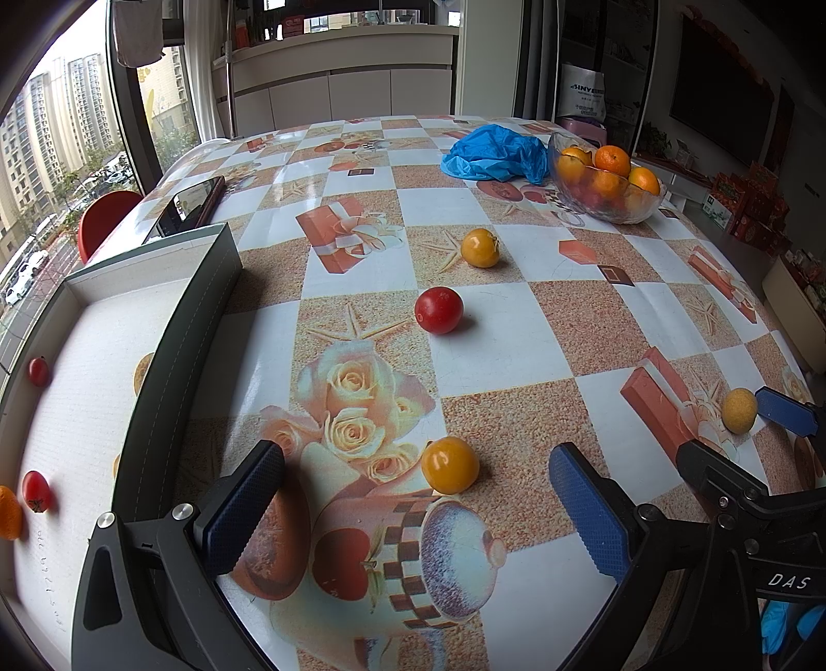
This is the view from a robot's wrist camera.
Taking the yellow tomato near (449, 464) as the fixed target, in which direction, right or left, must the shallow grey-walled box near (206, 288) travel within the frame?
a) left b) right
b
For reaching the yellow tomato near (449, 464), does the red tomato near (439, 309) go up or down in the picture?
a) down b) up
a
The red tomato near (439, 309) is fixed in place; which horizontal direction should the shallow grey-walled box near (206, 288) be shifted to reach it?
a) left b) right
b
Which way, up or down in the image, would the shallow grey-walled box near (206, 288) have to slide to end up at the yellow tomato near (449, 464)?
a) down b) up
a
Is the red tomato near (439, 309) narrower than 44 mm or not?
a) No b) Yes
b
